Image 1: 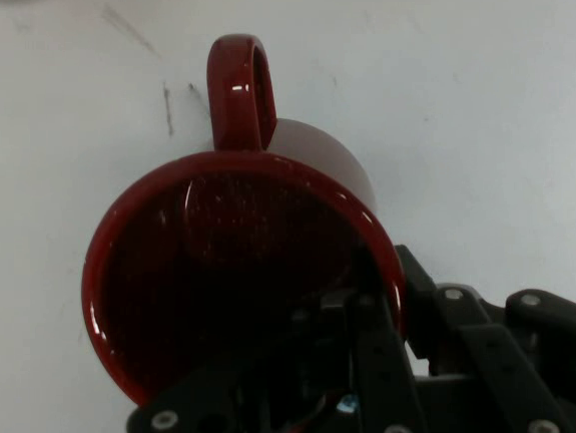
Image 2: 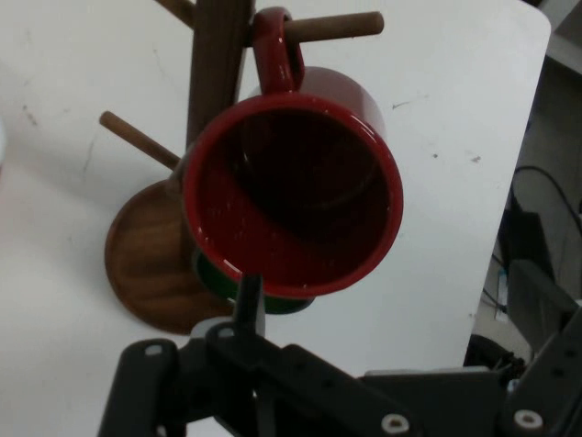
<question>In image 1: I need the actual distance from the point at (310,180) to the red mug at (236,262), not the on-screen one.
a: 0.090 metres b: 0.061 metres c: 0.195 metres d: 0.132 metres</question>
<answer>a</answer>
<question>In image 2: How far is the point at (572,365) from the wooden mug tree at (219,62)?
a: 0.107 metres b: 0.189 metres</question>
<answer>b</answer>
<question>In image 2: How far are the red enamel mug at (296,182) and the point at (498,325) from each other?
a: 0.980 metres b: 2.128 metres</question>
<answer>a</answer>
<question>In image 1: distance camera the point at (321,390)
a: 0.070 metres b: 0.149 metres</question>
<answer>b</answer>
